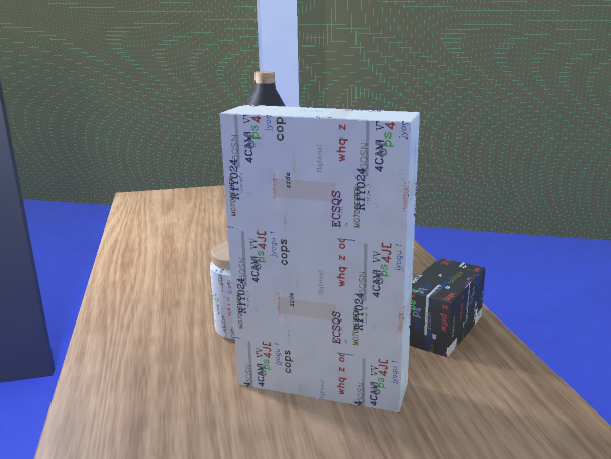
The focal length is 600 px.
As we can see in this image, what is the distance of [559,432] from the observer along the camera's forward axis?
59.1 centimetres

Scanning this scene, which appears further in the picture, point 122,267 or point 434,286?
point 122,267

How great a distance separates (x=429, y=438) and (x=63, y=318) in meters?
2.080

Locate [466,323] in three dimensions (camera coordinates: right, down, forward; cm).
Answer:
(20.7, 12.0, 76.1)

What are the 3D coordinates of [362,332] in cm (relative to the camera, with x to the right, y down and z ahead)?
(5.8, 10.5, 60.8)

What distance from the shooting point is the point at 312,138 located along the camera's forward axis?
0.555 meters

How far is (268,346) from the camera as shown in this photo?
2.139 ft

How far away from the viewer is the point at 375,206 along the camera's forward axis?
0.558 metres

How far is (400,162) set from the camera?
0.536m

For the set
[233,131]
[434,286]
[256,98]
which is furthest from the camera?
[256,98]

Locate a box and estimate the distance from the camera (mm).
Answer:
(321, 249), 591 mm

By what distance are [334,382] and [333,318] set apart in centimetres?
7.7

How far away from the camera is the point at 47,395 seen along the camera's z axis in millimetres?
1906

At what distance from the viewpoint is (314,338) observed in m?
0.629

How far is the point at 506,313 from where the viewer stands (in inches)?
91.17

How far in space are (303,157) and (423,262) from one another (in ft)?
1.613

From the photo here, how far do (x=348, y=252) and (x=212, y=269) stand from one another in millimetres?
235

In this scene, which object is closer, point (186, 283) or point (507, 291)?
point (186, 283)
